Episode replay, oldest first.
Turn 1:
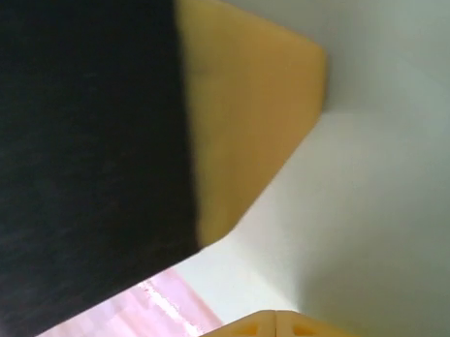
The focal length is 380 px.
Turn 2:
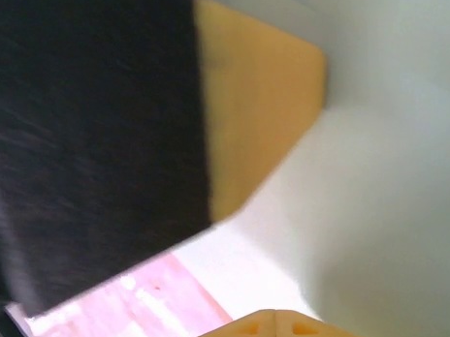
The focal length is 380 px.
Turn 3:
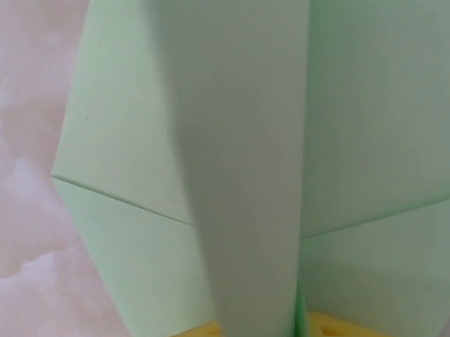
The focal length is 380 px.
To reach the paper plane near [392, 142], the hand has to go right.
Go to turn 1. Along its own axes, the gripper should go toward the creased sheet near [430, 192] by 2.9cm right and 4.0cm up.
